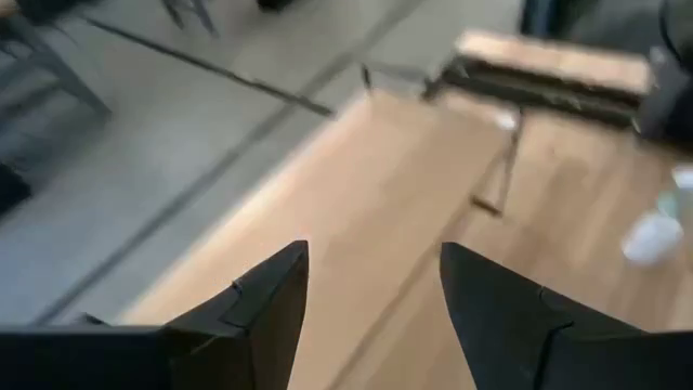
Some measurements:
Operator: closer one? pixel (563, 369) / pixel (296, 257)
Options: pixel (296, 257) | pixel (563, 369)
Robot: pixel (563, 369)
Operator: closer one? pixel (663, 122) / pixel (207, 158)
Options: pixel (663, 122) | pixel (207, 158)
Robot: pixel (663, 122)
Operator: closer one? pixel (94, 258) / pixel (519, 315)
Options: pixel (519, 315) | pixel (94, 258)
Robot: pixel (519, 315)
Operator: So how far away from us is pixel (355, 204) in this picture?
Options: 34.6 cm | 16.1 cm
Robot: 34.6 cm
